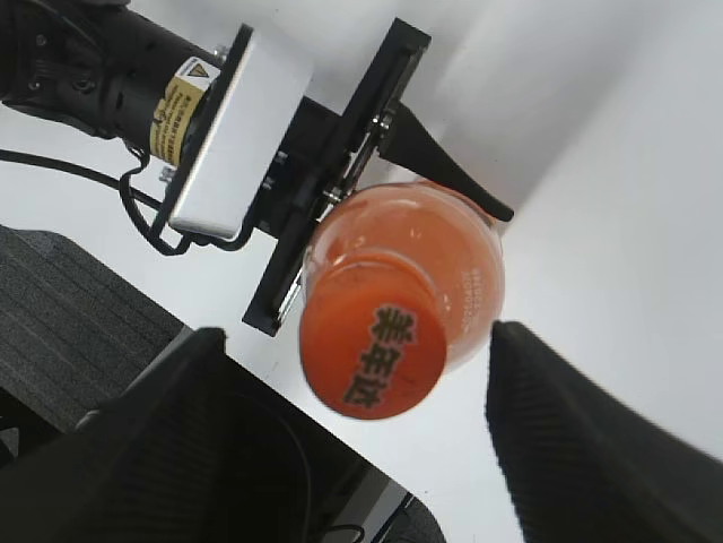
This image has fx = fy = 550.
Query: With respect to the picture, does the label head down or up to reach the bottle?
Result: down
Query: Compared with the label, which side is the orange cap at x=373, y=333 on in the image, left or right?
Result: right
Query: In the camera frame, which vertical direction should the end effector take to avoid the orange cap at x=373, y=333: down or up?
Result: down
